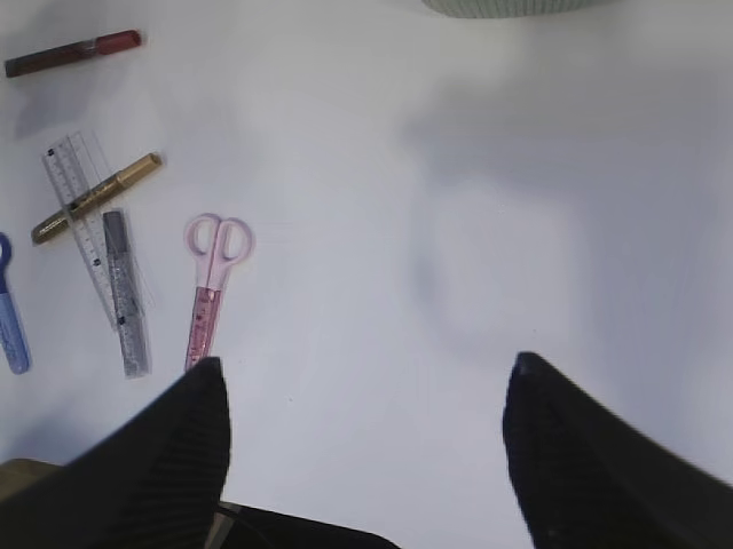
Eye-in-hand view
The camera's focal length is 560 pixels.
(1) how far away is the spot at (180,450) from the camera in this shot
Write numbers in words.
Solution: Ninety-one millimetres
(2) Please determine how far apart the pink scissors @ (207,292) and the ruler @ (73,184) are. Write numbers in words.
Solution: One hundred fifty-one millimetres
(3) Estimate depth: the ruler @ (73,184). Write numbers in words.
Solution: Four hundred sixty-two millimetres
